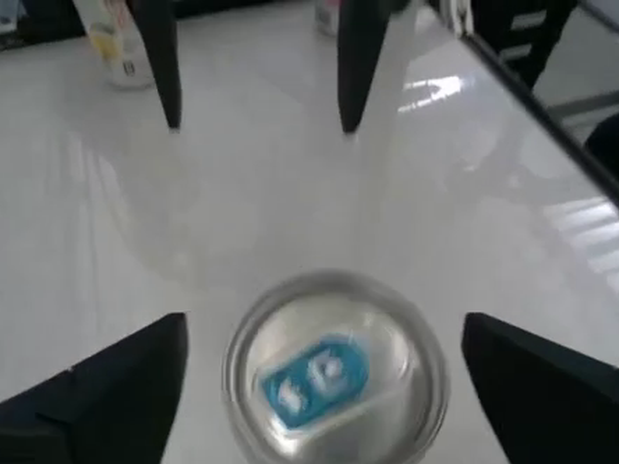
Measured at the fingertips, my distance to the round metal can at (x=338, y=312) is 16 centimeters.
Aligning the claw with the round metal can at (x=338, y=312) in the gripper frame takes 2 centimeters right and 7 centimeters down.
